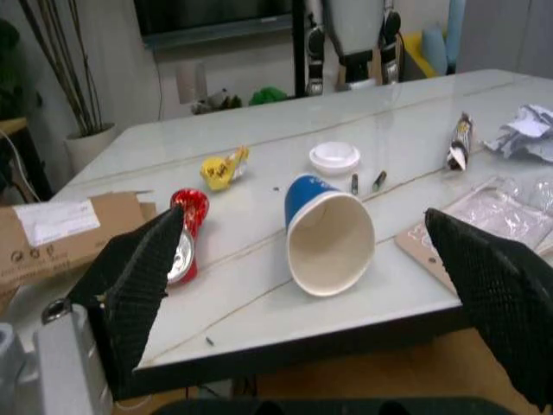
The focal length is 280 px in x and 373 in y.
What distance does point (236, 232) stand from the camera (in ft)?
1.34

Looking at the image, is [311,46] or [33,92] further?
[33,92]

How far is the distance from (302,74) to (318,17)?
2.491 ft

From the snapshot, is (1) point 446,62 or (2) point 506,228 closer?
(2) point 506,228

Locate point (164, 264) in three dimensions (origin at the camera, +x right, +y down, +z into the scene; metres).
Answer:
(-0.039, 0.015, 0.099)

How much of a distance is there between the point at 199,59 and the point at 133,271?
8.540 feet

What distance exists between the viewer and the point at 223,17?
2.22 metres

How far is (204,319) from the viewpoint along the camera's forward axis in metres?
0.29

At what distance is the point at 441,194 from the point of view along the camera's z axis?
1.382 ft

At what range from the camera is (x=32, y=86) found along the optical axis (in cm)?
234.1

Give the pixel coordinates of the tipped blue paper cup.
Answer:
(328, 238)

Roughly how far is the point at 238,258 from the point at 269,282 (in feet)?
0.19

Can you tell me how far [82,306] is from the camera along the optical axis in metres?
0.07

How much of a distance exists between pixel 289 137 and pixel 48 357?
657 mm

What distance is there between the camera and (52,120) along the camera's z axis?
2459 mm

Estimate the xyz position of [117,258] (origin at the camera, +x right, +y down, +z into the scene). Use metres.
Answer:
(-0.046, 0.011, 0.080)

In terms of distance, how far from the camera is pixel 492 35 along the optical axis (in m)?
1.55

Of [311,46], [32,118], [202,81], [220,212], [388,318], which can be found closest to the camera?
[388,318]
